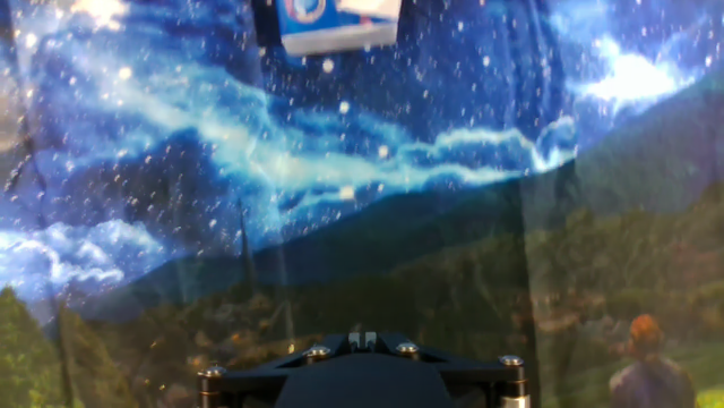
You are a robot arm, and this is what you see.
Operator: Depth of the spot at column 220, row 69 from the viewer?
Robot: Roughly 17.5 in.
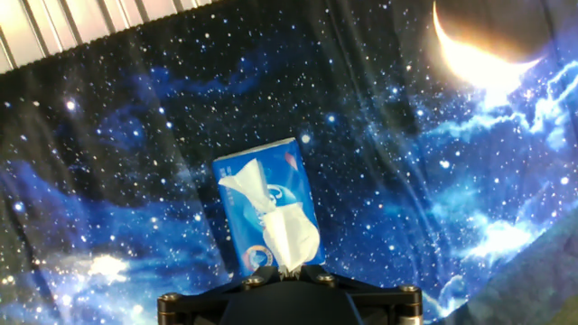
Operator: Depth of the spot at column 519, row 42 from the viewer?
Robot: Roughly 17.4 in.
